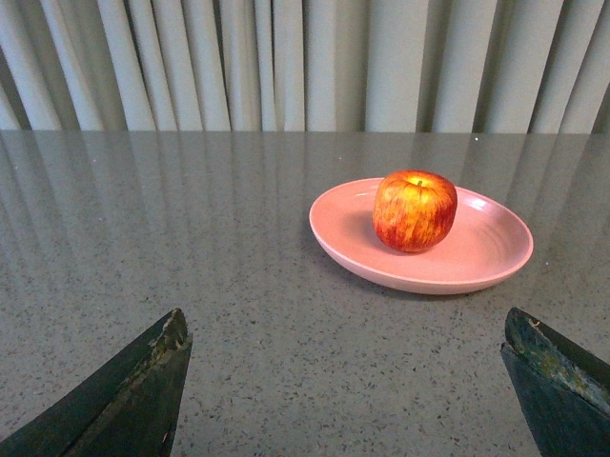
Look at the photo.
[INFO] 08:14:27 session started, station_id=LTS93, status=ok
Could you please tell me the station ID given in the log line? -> LTS93
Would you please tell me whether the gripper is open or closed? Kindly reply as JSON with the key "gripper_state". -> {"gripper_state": "open"}
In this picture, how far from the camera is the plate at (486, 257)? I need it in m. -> Close to 0.333 meters.
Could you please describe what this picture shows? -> A red and yellow apple sits in a shallow pink dish on a dark speckled table, with a pale pleated curtain behind it and two dark gripper fingers at the lower edges of the view.
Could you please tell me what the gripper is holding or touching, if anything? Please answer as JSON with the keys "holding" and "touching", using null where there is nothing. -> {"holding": null, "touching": null}
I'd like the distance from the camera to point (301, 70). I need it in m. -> The camera is 0.665 meters from point (301, 70).
